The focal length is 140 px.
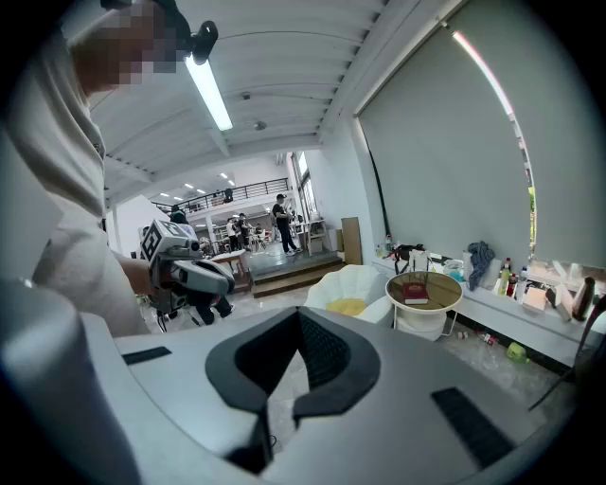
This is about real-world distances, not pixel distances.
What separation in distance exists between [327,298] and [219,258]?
206.4 cm

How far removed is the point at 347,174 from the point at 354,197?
42.1 cm

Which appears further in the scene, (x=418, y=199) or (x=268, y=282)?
(x=268, y=282)

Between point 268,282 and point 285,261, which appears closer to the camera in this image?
point 268,282

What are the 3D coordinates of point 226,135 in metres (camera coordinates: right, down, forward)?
(-1.370, -1.914, 2.186)

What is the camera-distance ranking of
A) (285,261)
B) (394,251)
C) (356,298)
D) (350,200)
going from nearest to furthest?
(356,298) → (394,251) → (350,200) → (285,261)

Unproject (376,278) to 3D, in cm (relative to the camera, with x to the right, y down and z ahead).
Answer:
(78.9, 41.4, 134.9)

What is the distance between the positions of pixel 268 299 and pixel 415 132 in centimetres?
300.1

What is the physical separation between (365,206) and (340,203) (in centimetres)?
86.4

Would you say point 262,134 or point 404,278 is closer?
point 404,278

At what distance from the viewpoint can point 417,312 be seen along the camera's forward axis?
73.3 cm

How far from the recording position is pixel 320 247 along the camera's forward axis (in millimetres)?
3818

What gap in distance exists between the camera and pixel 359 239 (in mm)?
2412

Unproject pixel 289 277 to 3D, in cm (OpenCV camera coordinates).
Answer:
(-20.9, 77.1, 275.6)

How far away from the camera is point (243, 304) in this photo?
212.6cm

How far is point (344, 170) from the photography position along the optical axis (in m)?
2.38

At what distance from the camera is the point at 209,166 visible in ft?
8.50

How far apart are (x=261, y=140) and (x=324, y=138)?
4.429 feet

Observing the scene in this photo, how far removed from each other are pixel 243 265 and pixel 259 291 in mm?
628

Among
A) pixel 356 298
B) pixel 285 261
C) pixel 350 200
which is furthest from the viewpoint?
pixel 285 261

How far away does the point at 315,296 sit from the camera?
1.48 m

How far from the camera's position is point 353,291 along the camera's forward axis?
1482mm

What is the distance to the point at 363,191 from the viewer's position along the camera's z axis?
202.2 centimetres
